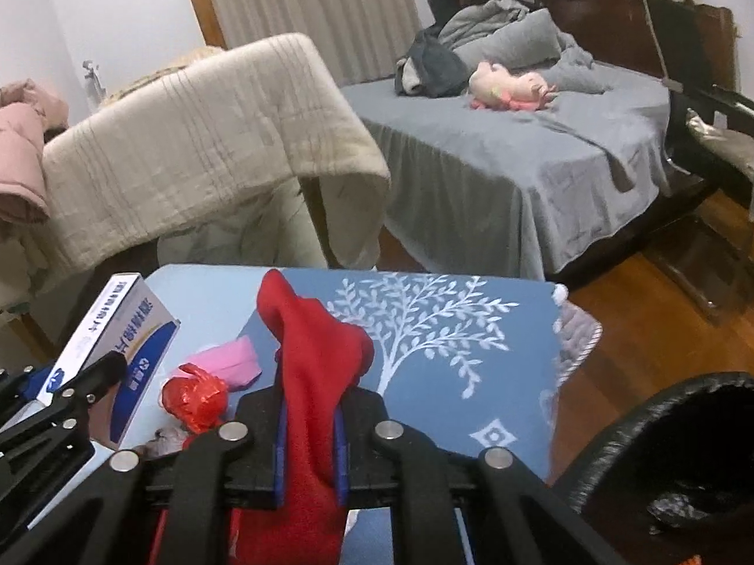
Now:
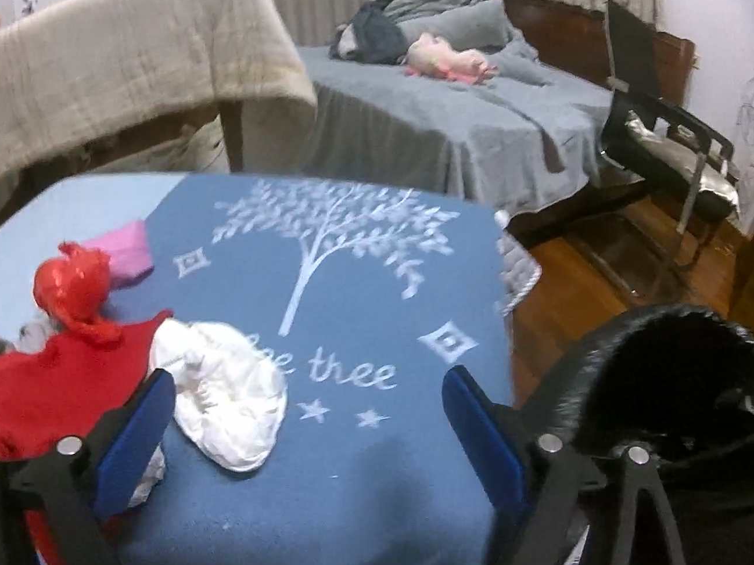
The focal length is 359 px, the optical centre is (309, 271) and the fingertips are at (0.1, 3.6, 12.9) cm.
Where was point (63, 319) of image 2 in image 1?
[192, 429]
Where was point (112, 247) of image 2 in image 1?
[225, 363]
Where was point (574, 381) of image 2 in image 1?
[586, 472]
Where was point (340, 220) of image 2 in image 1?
[415, 321]
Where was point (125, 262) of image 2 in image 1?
[236, 374]
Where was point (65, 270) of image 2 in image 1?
[190, 393]
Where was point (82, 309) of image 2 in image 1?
[207, 420]
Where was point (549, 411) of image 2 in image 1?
[562, 495]
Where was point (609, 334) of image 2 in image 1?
[632, 422]
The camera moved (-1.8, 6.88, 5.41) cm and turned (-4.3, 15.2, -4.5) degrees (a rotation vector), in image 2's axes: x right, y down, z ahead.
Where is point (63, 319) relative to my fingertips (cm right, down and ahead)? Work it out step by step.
In image 1: (192, 429)
Lens distortion: too large to triangulate
Depth: about 17.5 cm
Right of the camera: about -14.7 cm
Down from the camera: about 2.9 cm
From the fingertips = (right, down, depth) - fingertips = (-14.7, 2.9, 17.5) - (0.1, 3.6, 12.9) = (-14.8, -0.7, 4.6) cm
Between the fingers? no
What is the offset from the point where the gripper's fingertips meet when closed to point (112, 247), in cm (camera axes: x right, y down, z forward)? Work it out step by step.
In image 1: (225, 363)
Lens distortion: too large to triangulate
Depth: about 23.4 cm
Right of the camera: about -14.4 cm
Down from the camera: about -1.8 cm
From the fingertips = (right, down, depth) - fingertips = (-14.4, -1.8, 23.4) - (0.1, 3.6, 12.9) = (-14.5, -5.4, 10.5) cm
Between the fingers? no
